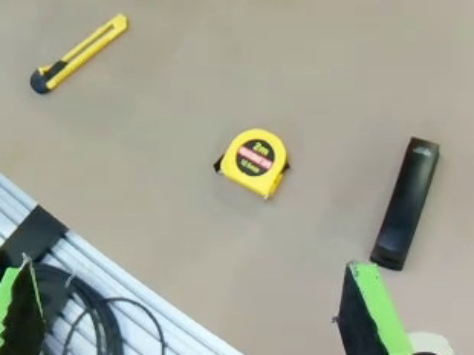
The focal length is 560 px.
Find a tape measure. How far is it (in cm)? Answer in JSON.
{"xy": [256, 159], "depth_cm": 53.5}
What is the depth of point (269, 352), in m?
0.48
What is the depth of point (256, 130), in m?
0.55
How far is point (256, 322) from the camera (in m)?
0.50
